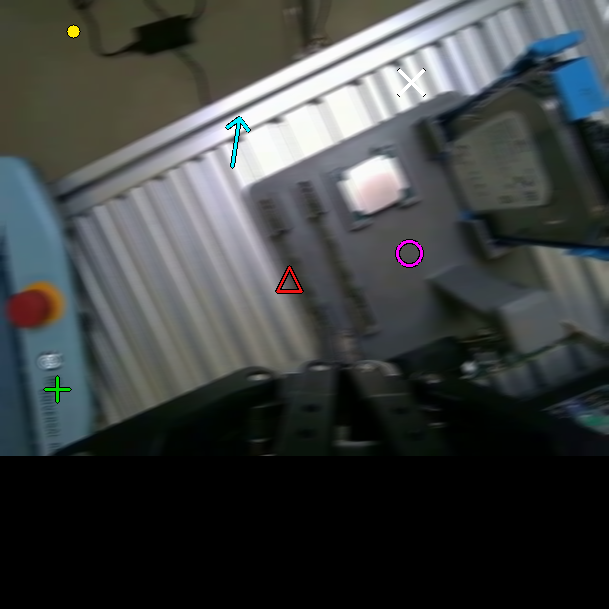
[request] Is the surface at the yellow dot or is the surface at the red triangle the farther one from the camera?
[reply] The surface at the yellow dot
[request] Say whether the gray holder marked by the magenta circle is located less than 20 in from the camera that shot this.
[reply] Yep
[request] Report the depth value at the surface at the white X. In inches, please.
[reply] 13.1 in
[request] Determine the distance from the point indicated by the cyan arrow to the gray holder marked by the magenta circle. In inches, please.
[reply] 7.7 in
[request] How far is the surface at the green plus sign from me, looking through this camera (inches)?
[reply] 12.4 in
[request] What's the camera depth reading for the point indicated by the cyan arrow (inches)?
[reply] 13.4 in
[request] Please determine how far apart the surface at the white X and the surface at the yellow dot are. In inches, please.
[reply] 52.6 in
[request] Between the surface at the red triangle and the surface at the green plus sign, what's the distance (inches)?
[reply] 8.6 in
